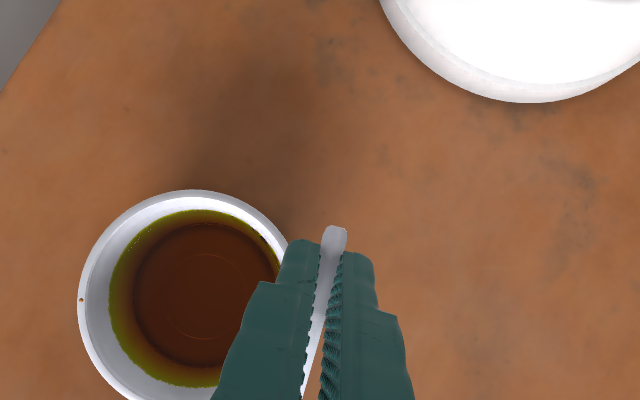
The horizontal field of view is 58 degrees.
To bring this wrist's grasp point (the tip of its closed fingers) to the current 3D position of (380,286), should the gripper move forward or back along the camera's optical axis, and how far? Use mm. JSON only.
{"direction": "forward", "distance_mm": 164}

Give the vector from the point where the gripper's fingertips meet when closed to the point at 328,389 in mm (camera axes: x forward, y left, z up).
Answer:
(-74, -1, -16)

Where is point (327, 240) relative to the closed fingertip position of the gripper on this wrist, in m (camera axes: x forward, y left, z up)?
(-0.005, -0.001, 0.013)

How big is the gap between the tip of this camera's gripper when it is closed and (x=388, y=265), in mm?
171

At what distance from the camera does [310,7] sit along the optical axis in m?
0.385

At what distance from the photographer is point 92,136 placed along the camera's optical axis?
0.371 meters

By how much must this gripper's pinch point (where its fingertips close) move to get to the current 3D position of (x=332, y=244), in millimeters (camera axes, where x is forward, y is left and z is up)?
(-5, -3, 12)

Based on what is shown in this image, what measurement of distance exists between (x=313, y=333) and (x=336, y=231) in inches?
1.47

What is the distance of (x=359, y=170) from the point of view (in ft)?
1.234

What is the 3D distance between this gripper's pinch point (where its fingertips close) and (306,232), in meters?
0.165

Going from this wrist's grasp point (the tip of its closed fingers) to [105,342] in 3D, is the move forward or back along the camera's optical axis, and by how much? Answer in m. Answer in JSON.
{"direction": "forward", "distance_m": 0.106}

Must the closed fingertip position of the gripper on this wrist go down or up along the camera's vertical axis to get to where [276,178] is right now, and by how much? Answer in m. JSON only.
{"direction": "up", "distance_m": 0.041}

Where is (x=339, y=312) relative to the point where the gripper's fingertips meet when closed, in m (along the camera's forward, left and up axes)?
(-0.048, -0.004, -0.003)

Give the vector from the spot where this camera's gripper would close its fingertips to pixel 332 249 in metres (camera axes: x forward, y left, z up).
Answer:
(-0.005, -0.003, 0.010)

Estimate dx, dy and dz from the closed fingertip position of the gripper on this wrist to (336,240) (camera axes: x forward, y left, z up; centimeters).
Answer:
(-0.5, -0.4, 1.4)

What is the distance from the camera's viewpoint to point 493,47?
13.04 inches

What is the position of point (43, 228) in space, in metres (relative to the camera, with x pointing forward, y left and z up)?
(0.365, 0.174, -0.018)

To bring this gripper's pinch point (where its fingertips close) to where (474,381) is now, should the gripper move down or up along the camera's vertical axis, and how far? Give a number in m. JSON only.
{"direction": "down", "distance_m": 0.087}
